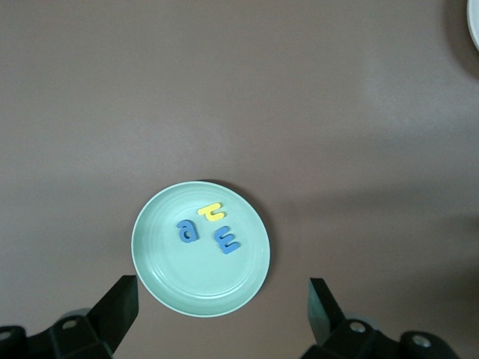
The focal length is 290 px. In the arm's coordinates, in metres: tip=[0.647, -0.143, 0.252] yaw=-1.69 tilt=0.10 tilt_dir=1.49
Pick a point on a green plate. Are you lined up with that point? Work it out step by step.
Green plate: pixel (198, 280)
Where the gripper would land: (251, 212)
Error right in the image ≈ -0.083 m
Error up in the image ≈ -0.109 m
Image right, in the arm's axes = (cos(yaw), sin(yaw)) = (cos(-1.69), sin(-1.69)) = (-0.119, -0.993)
Image up, in the arm's axes = (-sin(yaw), cos(yaw)) = (0.993, -0.119)
Move = error right * image right + error up * image up = -0.083 * (-0.119, -0.993) + (-0.109) * (0.993, -0.119) = (-0.098, 0.095) m
Goal = tip + move = (0.647, -0.143) + (-0.098, 0.095) = (0.549, -0.048) m
Length of the move = sqrt((-0.098)^2 + 0.095^2) = 0.136 m
Lined up (within 0.02 m)? 0.136 >= 0.02, so no
